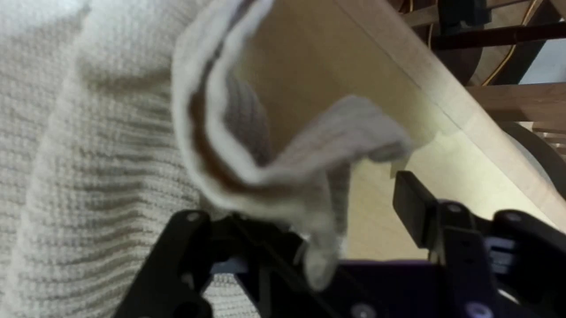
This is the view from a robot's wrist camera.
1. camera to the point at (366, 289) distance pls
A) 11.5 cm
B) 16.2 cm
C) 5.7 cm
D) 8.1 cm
D)
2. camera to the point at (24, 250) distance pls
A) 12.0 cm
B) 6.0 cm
A)
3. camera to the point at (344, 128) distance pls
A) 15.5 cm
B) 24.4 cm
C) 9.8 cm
A)
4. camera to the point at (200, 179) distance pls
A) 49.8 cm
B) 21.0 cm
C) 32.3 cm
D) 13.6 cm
D)
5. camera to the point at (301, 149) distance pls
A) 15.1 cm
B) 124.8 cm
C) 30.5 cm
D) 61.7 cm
A)
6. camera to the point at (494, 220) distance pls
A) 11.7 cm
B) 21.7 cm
A)
